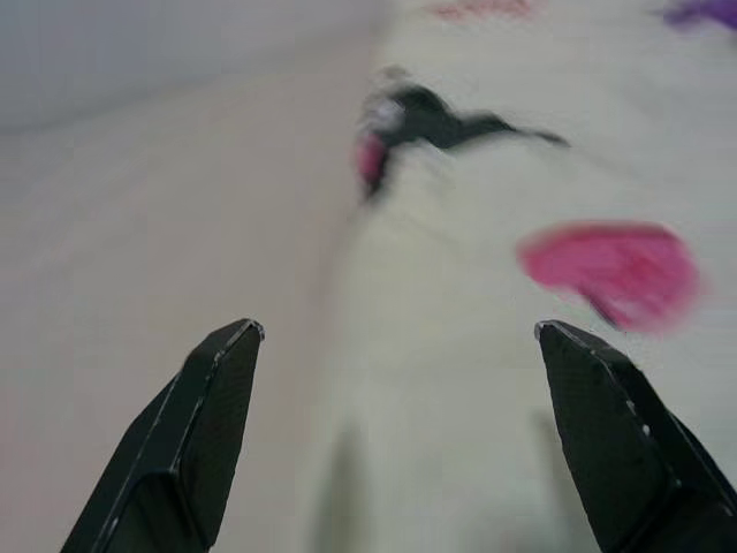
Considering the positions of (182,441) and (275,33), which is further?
(275,33)

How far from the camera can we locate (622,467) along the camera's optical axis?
0.248 ft

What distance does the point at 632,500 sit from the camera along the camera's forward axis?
0.073m

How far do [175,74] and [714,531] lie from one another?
988 millimetres

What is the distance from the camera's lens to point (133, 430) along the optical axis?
0.071m

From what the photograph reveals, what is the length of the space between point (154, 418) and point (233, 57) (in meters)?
0.906

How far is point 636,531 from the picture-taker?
7.2 centimetres

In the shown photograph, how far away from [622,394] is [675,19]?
0.484m

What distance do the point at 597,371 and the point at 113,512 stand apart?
8.0cm

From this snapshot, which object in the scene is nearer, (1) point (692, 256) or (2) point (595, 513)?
(2) point (595, 513)

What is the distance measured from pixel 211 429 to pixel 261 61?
892 millimetres

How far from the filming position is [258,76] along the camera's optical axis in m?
0.862

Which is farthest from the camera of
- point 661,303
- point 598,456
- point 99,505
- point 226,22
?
point 226,22

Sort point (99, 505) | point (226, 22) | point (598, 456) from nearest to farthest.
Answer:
1. point (99, 505)
2. point (598, 456)
3. point (226, 22)

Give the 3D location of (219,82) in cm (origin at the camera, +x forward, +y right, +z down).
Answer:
(87.0, -27.5, -35.7)

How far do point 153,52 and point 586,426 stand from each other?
97.8cm

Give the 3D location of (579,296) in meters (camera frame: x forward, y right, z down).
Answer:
(0.220, 0.100, 0.010)

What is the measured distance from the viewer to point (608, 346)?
3.63 inches

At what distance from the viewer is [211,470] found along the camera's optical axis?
0.254ft

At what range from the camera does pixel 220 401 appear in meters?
0.082

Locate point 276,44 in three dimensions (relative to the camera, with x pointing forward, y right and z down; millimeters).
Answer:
(836, -161, -411)

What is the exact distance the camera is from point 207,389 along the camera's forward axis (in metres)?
0.078

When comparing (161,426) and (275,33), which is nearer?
(161,426)
